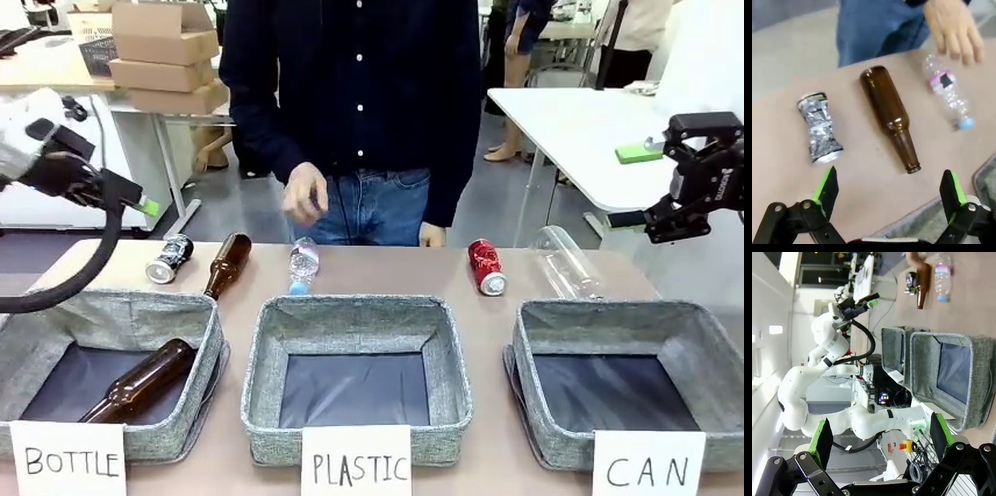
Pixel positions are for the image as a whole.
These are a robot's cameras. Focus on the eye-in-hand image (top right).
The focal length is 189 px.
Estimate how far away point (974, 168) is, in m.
0.38
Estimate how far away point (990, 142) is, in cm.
41.2
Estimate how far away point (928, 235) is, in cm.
25.2
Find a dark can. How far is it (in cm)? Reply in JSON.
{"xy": [820, 127], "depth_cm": 28.5}
